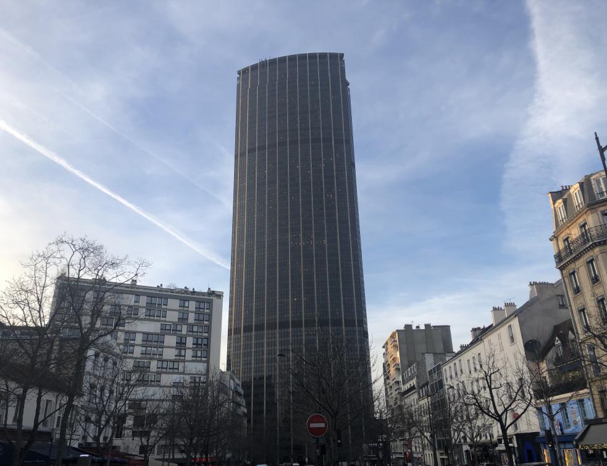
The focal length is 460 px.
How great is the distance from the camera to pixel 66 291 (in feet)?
84.9

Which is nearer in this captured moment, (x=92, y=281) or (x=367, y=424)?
(x=92, y=281)

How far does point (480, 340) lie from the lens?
62531mm

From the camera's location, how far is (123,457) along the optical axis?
1834 inches

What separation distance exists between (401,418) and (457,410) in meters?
11.7

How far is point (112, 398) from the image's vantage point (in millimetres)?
49375

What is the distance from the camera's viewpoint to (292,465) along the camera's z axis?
4344 cm

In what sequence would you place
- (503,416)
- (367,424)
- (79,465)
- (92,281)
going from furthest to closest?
(367,424)
(503,416)
(79,465)
(92,281)

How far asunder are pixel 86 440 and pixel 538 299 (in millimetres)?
62458

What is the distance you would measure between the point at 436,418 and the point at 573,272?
30.8 m

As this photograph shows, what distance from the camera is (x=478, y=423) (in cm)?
6353

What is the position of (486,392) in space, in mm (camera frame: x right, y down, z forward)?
(24449, 21321, 60938)

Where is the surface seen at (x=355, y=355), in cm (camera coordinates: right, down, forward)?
(549, 1300, 4838)

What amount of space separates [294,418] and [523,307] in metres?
35.5

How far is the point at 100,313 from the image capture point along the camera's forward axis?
2652 centimetres

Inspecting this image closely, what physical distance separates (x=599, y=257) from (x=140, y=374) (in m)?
41.2

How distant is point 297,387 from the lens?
42.8m

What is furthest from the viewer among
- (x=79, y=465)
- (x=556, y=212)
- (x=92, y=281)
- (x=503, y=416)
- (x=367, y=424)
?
(x=367, y=424)

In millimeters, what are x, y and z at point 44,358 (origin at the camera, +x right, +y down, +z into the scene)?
(-14424, 7006, 25422)

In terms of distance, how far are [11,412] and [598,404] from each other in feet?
157

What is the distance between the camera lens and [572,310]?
4169 cm

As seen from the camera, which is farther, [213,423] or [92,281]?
[213,423]

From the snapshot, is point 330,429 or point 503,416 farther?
point 503,416
